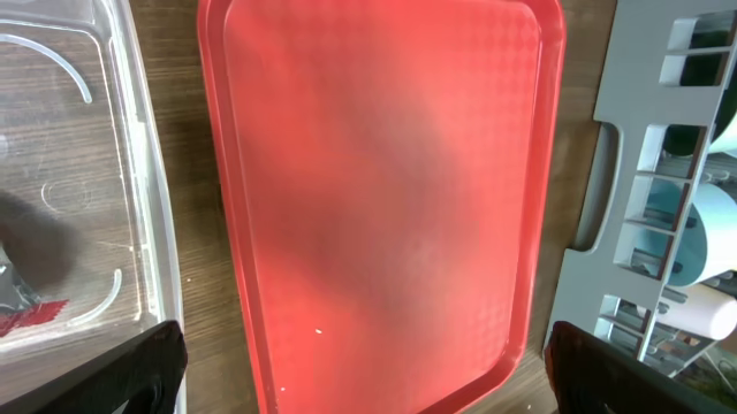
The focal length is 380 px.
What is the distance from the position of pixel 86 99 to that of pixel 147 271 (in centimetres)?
9.7

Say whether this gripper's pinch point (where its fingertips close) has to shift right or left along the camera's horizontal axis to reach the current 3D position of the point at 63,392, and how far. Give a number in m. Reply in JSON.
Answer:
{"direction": "left", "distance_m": 0.048}

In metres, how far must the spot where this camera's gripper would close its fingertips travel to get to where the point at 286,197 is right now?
0.163

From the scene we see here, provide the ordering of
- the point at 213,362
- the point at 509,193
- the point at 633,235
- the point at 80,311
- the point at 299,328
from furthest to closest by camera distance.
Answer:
the point at 633,235, the point at 509,193, the point at 299,328, the point at 213,362, the point at 80,311

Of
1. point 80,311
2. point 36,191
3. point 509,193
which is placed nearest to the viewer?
point 36,191

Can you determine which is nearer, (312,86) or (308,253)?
(312,86)

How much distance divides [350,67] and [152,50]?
4.44 inches

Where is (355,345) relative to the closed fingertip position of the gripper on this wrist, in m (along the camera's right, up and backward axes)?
(-0.011, -0.081, -0.215)

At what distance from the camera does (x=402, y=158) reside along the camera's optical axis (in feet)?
0.932

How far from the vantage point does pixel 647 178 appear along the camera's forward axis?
0.377 m

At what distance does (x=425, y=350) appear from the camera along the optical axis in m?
0.359

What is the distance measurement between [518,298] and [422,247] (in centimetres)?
16.5

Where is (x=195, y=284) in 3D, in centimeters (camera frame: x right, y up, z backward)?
(-10.8, -4.7, -23.0)

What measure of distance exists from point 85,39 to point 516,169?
33.2 cm

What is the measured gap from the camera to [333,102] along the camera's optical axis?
24.4 centimetres

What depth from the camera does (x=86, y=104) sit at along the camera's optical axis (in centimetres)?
18.0

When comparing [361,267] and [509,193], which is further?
[509,193]

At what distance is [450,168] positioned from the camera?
31.3 cm

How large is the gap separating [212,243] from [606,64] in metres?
0.419

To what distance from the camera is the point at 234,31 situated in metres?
0.203

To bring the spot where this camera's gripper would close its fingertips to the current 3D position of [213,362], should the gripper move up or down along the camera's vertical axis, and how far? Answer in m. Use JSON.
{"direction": "down", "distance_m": 0.071}

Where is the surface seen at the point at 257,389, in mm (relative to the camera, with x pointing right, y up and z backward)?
(-79, -128, -262)

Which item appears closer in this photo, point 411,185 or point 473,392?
point 411,185

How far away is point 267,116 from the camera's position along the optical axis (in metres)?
0.225

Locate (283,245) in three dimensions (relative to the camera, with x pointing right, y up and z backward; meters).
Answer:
(-0.058, -0.025, -0.252)

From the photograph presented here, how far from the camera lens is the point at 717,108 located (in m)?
0.324

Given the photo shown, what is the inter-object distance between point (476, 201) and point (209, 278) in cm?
23.1
